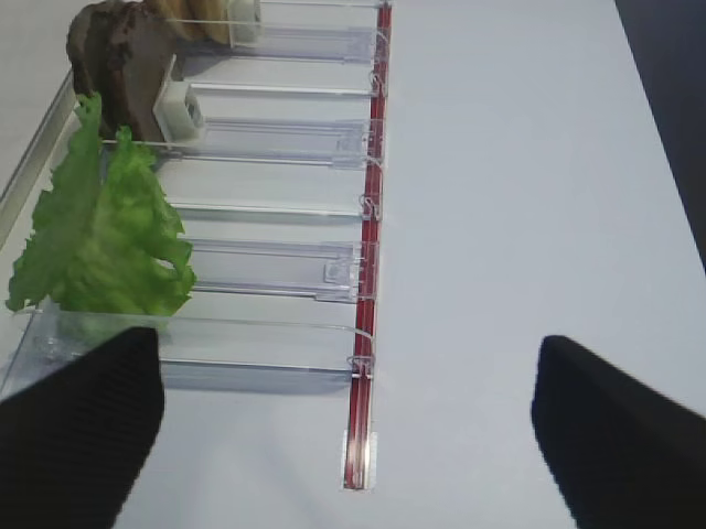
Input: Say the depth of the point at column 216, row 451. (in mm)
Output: 302 mm.
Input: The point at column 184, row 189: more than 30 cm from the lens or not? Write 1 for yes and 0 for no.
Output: 1
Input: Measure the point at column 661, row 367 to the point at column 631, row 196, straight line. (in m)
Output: 0.130 m.
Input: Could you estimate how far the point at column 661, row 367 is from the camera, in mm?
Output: 322 mm.
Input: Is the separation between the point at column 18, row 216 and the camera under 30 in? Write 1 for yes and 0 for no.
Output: 1
